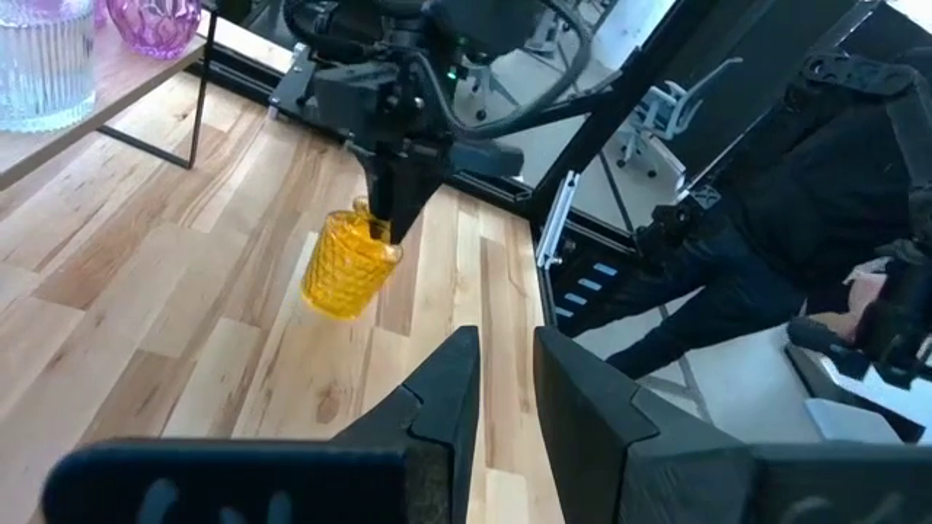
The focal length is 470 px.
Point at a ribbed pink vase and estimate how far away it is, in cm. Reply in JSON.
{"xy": [156, 22], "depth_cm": 34.9}
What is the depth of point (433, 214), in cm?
66.8
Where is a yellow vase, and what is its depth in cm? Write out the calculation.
Position in the image: (354, 259)
Edge pixels: (319, 238), (382, 284)
Size in pixels = √((382 - 319)² + (284 - 238)²) = 78 px
Actual size ≈ 6.5 cm
Depth = focal length × actual size / size in pixels = 470 × 6.5 / 78 = 39.2 cm
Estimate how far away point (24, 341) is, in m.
0.33
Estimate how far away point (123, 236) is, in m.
0.42
